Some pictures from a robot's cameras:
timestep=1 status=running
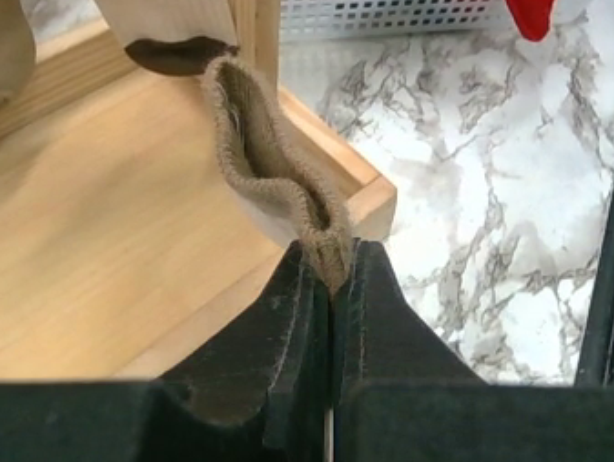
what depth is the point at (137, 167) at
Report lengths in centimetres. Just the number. 47.8
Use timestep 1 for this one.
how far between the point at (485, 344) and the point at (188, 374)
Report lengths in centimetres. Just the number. 36.7
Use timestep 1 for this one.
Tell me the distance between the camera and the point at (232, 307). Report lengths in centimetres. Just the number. 41.8
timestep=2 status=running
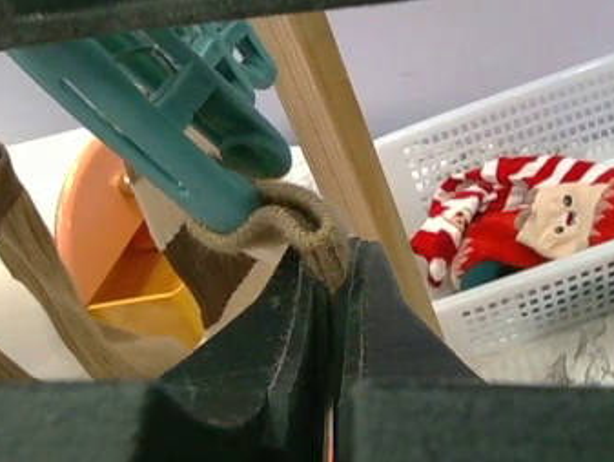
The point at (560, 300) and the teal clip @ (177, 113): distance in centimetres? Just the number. 47.9
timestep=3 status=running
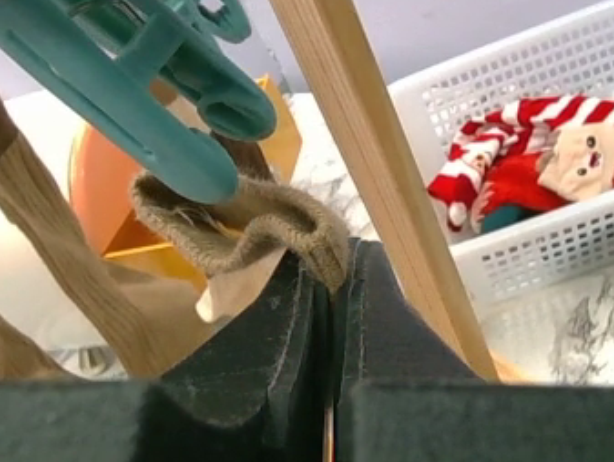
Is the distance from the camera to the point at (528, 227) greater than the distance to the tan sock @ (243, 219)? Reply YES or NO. YES.
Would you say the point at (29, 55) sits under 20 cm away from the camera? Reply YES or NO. YES.
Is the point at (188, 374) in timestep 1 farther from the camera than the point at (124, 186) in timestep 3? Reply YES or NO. NO.
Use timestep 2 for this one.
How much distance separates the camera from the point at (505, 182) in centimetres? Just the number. 68.2
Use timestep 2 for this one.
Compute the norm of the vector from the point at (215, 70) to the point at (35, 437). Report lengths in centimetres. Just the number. 11.3
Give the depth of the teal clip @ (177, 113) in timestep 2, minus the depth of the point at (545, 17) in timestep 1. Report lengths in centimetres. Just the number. -34.1
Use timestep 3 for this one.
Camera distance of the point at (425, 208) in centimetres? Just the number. 36.3
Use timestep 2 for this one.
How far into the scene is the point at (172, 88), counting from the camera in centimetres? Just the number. 12.9
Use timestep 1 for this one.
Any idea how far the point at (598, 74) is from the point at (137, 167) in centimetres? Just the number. 36.8
